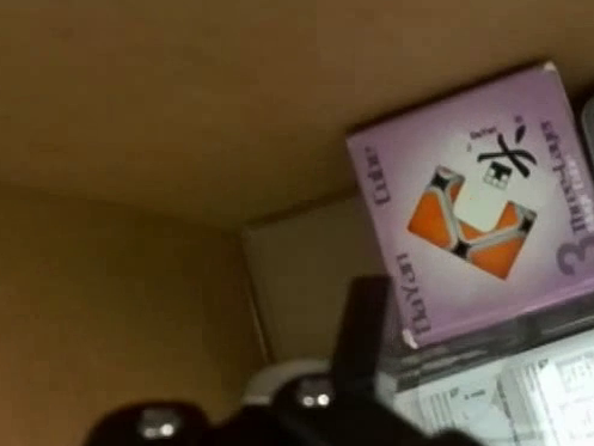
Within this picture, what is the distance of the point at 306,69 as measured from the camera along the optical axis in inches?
7.79

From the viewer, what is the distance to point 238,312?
11.98 inches

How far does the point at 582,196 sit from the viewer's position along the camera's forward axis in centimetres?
22.4

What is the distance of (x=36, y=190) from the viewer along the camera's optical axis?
0.234 metres

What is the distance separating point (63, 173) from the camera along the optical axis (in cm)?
22.9

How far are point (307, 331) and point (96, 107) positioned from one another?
13.5 cm

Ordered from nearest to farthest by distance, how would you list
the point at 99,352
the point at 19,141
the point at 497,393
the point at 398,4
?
the point at 398,4 < the point at 19,141 < the point at 99,352 < the point at 497,393

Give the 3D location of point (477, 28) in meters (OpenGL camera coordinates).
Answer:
(0.041, 0.045, -0.197)

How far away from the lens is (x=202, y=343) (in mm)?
277

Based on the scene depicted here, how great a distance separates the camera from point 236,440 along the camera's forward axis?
11.8 cm

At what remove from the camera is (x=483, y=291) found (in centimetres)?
23.2

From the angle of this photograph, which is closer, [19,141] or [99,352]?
[19,141]

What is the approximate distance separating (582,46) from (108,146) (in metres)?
0.120

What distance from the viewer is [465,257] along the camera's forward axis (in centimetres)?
23.4

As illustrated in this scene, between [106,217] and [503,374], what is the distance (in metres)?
0.124

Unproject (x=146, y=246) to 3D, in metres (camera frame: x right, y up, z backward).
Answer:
(-0.042, -0.007, -0.270)

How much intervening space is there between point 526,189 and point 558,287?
0.028 meters

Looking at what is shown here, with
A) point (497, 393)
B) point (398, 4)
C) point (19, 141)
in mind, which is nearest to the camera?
point (398, 4)

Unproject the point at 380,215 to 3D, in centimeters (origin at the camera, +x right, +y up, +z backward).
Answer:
(2.3, 0.2, -24.3)

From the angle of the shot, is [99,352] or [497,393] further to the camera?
[497,393]

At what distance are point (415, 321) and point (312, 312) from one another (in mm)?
75

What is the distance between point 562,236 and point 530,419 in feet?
0.217

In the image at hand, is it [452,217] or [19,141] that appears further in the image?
[452,217]
